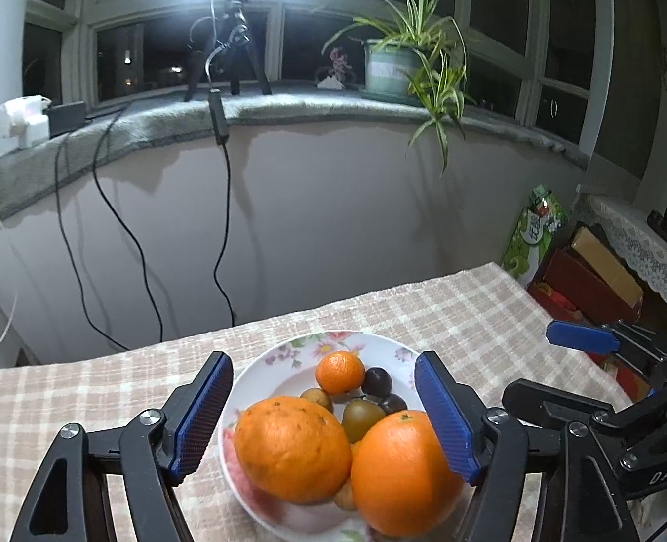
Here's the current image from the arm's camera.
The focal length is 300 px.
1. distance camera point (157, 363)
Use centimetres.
It's roughly 24.3 centimetres from the lens.
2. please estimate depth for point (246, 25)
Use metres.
Estimated at 0.321 metres.
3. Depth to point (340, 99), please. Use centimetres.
That's 41.6 centimetres.
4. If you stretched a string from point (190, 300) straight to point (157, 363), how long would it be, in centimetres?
Approximately 22.9 centimetres.
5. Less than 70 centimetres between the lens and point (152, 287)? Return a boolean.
True
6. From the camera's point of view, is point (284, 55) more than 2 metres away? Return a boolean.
False
